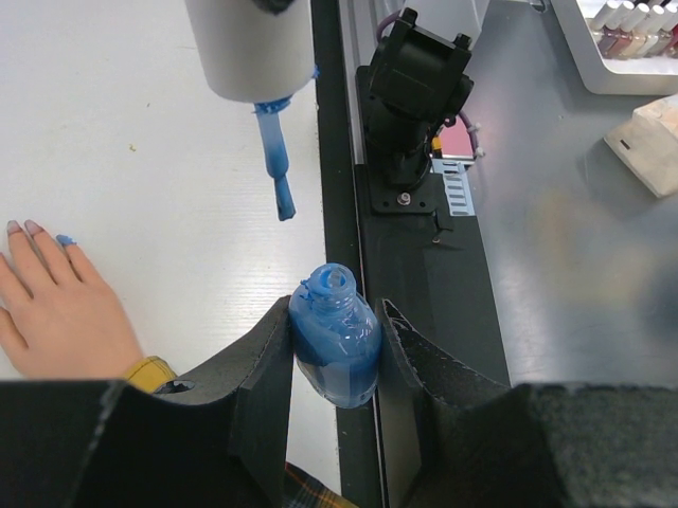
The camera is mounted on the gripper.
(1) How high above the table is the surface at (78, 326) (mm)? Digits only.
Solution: 34
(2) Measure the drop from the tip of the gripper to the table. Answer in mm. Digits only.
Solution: 233
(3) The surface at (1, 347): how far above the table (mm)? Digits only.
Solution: 15
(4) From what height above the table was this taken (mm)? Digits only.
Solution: 377
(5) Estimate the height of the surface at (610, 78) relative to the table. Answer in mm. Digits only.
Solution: 27
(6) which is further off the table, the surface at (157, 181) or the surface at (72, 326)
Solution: surface at (72, 326)
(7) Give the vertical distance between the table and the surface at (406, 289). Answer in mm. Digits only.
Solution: 0
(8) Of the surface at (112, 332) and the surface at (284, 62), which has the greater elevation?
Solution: surface at (284, 62)
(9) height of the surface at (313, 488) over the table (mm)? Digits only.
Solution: 27
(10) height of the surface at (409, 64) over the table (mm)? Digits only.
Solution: 137
